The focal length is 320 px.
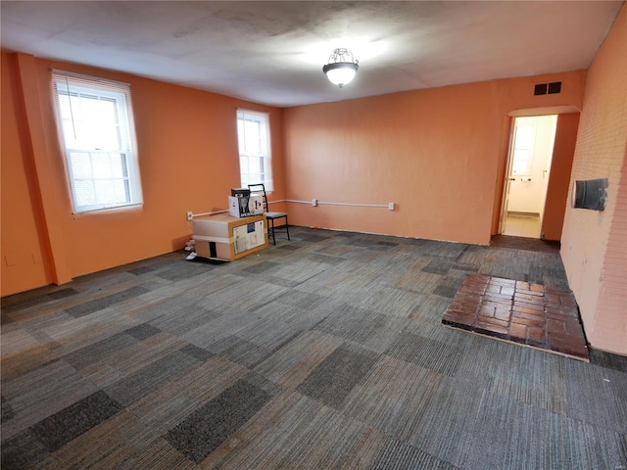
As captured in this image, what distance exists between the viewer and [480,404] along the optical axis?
1755 millimetres

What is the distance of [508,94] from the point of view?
445 cm

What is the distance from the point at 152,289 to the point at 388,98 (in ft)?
14.9

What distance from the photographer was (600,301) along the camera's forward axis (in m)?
2.21

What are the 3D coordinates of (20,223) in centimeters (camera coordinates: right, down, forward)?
(-309, -12, 340)

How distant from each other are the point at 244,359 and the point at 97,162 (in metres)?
3.28

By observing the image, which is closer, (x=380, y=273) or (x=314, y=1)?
(x=314, y=1)

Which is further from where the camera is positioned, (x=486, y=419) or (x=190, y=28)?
(x=190, y=28)

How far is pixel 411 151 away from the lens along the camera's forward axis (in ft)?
17.5

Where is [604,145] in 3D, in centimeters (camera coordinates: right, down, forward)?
(230, -71, 256)

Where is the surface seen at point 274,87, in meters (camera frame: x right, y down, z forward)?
(-0.57, -2.19, 4.80)

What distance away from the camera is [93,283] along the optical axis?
3.67m

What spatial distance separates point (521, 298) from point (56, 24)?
181 inches

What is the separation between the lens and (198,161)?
16.6ft

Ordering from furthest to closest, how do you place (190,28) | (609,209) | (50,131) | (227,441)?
1. (50,131)
2. (190,28)
3. (609,209)
4. (227,441)

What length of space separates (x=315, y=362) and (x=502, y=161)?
4.78m

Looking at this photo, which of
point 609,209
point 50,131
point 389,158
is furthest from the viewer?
point 389,158

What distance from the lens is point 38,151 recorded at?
134 inches

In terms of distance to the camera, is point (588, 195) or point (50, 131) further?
point (50, 131)

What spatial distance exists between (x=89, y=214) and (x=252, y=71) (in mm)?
2629

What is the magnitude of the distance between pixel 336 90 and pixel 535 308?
13.0ft

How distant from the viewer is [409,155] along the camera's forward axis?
17.6ft

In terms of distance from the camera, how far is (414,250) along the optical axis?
4.84 metres
